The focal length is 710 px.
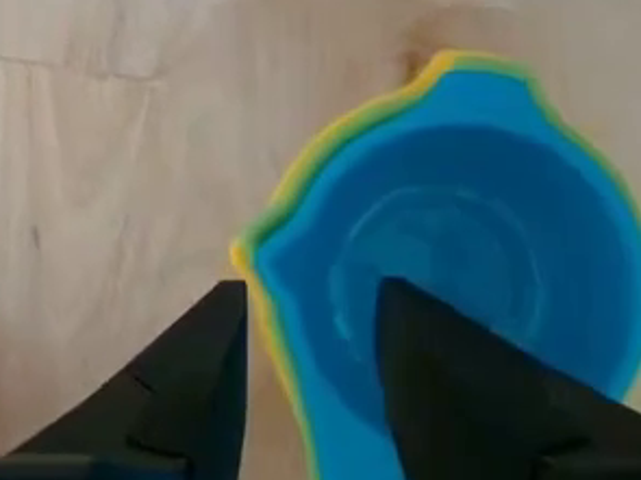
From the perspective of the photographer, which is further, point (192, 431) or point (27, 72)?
point (27, 72)

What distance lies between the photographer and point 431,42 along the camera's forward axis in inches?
7.45

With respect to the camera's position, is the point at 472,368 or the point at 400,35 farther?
the point at 400,35

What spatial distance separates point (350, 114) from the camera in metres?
0.186

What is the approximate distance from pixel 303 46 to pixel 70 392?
0.108m

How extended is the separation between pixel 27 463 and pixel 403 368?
6.3 centimetres

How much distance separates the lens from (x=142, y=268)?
0.178 meters

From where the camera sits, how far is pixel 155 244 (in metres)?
0.179

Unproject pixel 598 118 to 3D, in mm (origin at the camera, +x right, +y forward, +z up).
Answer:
(72, 190, 32)

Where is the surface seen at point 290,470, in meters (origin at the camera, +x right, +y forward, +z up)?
(-0.008, 0.175, -0.056)

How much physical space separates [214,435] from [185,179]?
0.392ft

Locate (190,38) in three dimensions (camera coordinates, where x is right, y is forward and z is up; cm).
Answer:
(-3.5, 18.5, 5.5)

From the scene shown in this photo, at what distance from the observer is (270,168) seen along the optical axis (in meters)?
0.183

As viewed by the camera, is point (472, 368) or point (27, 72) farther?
point (27, 72)

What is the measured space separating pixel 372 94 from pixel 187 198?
2.20 inches

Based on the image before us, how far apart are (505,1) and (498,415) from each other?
151 millimetres

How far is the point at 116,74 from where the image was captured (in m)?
0.183

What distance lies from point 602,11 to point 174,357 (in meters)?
0.166

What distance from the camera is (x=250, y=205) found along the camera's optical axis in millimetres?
182

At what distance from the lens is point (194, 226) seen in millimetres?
180

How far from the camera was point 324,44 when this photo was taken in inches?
7.38
